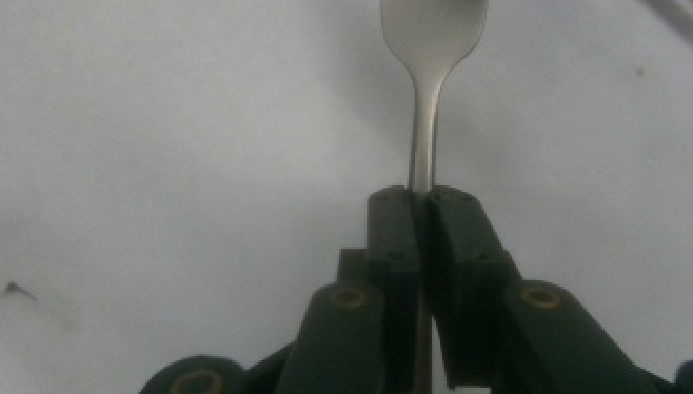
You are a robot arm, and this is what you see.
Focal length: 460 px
| camera range to the point at x=603, y=194 | 0.138 m |
| the point at x=578, y=340 distance from lens | 0.057 m |
| viewer distance to the point at x=498, y=220 | 0.139 m |
| the point at x=91, y=382 camera distance | 0.143 m |
